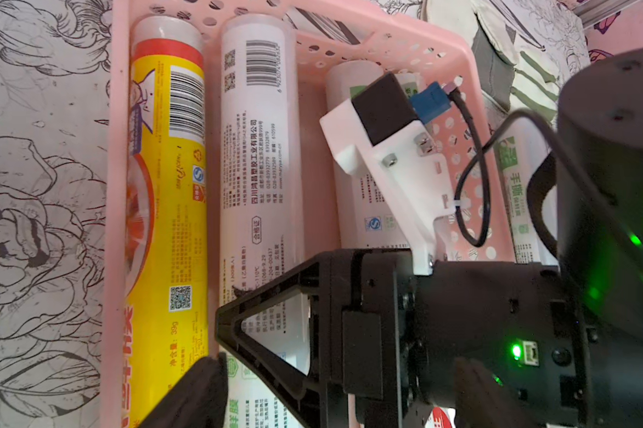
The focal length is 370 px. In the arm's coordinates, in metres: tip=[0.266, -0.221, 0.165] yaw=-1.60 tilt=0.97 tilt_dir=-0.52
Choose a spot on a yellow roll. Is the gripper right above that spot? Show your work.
Yellow roll: pixel (165, 190)
Spot straight below the gripper: (219, 348)
Gap right in the image ≈ -0.034 m
Gap up in the image ≈ 0.071 m
Image right, in the arm's axes = (cos(yaw), sin(yaw)) = (cos(-1.60), sin(-1.60)) = (-0.029, -1.000)
Image up, in the arm's axes = (-sin(yaw), cos(yaw)) = (1.000, -0.029)
Move = gap right × image right + gap up × image up = -0.034 × (-0.029, -1.000) + 0.071 × (1.000, -0.029) = (0.072, 0.032) m
Target = tip + move = (0.266, -0.221) + (0.072, 0.032) = (0.338, -0.189) m
Distance to move = √(0.072² + 0.032²) = 0.079 m
Lined up (within 0.02 m)? 0.079 ≥ 0.02, so no
